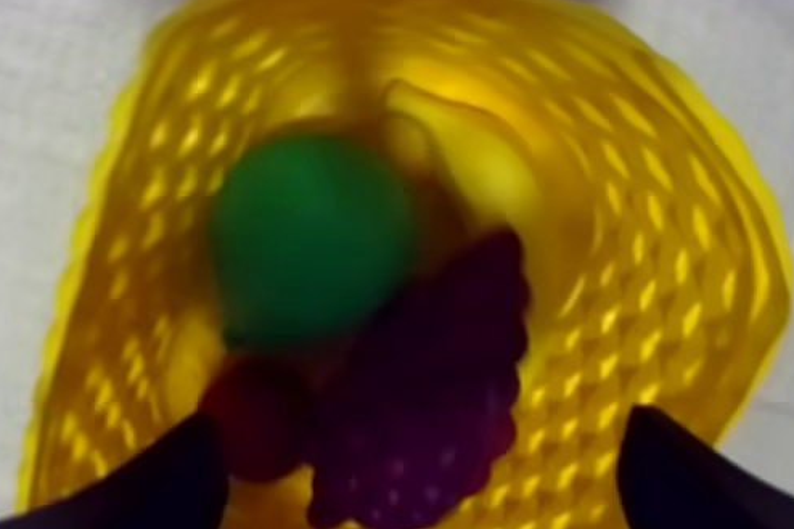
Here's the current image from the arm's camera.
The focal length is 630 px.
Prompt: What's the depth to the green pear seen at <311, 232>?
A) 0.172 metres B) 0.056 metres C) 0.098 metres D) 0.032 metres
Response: A

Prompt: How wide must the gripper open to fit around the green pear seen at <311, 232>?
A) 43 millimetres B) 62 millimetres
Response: B

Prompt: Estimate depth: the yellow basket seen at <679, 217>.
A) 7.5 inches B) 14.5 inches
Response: A

